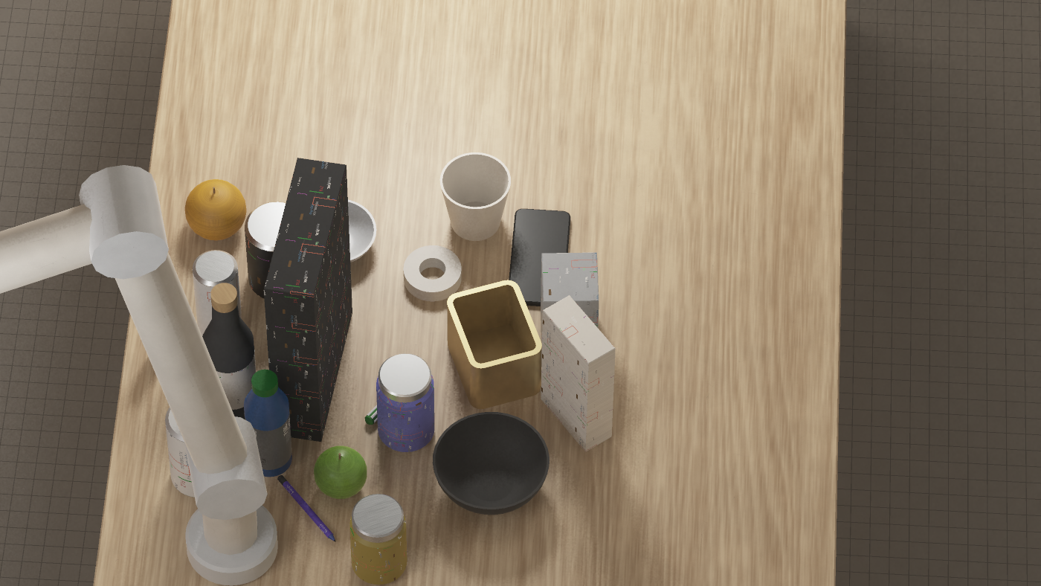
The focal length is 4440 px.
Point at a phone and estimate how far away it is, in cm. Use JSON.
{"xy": [534, 242], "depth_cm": 536.7}
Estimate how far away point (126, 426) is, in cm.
521.6
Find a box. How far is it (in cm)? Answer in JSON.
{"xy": [310, 294], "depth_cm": 496.8}
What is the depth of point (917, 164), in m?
6.26
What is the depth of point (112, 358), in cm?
605.6
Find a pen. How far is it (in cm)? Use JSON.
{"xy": [305, 507], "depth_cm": 514.3}
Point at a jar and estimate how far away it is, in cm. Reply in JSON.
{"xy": [405, 402], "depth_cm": 511.5}
